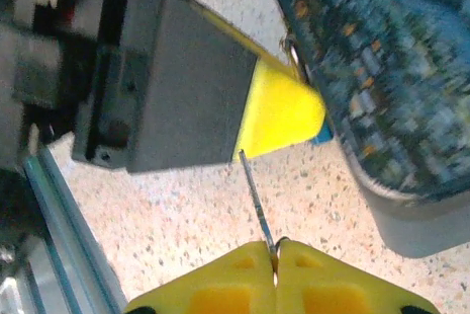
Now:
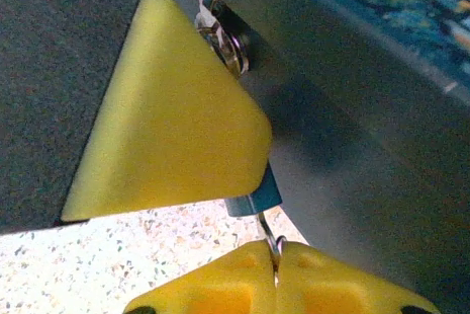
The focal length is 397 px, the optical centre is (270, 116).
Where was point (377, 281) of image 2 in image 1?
on the gripper
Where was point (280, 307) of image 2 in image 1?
on the gripper
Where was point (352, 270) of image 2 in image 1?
on the gripper
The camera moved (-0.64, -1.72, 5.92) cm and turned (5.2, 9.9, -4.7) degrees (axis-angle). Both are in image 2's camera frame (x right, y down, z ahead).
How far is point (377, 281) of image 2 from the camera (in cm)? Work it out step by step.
In image 1: it moves with the camera, so can't triangulate
Depth ≈ 7.2 cm
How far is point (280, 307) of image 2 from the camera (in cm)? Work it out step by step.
In image 1: it moves with the camera, so can't triangulate
Depth ≈ 6.4 cm
